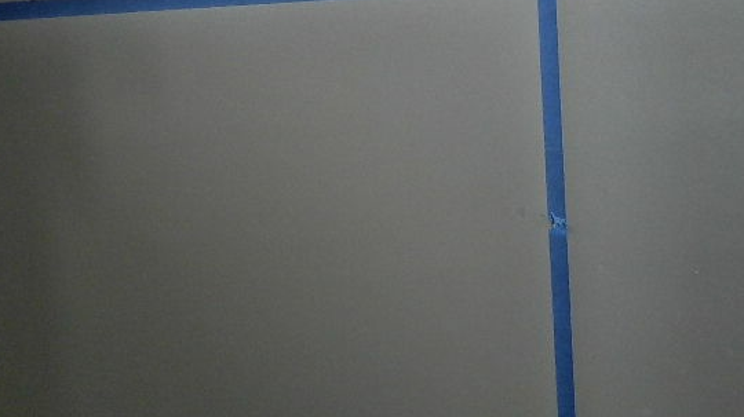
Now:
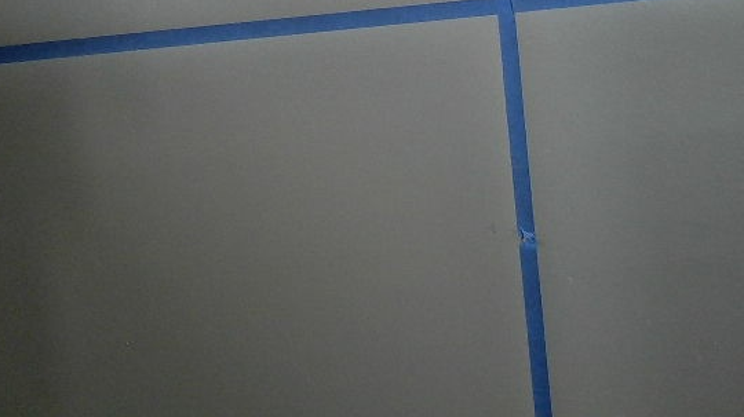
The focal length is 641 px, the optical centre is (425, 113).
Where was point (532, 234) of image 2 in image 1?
[563, 220]
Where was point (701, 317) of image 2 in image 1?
[735, 311]
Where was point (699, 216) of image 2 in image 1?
[738, 207]
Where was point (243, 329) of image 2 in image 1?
[256, 309]
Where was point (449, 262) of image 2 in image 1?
[475, 246]
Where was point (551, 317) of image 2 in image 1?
[579, 306]
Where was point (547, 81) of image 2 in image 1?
[586, 60]
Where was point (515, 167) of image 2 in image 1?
[549, 149]
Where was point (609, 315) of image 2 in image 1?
[639, 307]
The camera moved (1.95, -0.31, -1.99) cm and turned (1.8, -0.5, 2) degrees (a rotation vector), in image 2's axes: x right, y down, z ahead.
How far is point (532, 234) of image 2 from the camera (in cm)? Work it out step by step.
Match in image 1: (563, 220)
Lens distortion: small
Corrected for the turn = (563, 220) rotated by (-1.8, 0.5, -2) degrees = (574, 236)
Parallax in x = 574 − 532 = 42 px
Pixels from centre = 574 − 425 = 149 px
Depth = (focal length × move right − pixels from centre × move ahead) ÷ parallax = (641 × 1.95 − 149 × (-1.99)) ÷ 42 = (1249.95 − (-296.51)) ÷ 42 = 1546.46 ÷ 42 = 36.8 cm
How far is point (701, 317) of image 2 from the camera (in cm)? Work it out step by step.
Match in image 1: (735, 311)
Lens distortion: small
Corrected for the turn = (735, 311) rotated by (-1.8, 0.5, -2) degrees = (752, 323)
Parallax in x = 752 − 701 = 51 px
Pixels from centre = 752 − 425 = 327 px
Depth = (focal length × move right − pixels from centre × move ahead) ÷ parallax = (641 × 1.95 − 327 × (-1.99)) ÷ 51 = (1249.95 − (-650.73)) ÷ 51 = 1900.68 ÷ 51 = 37.3 cm
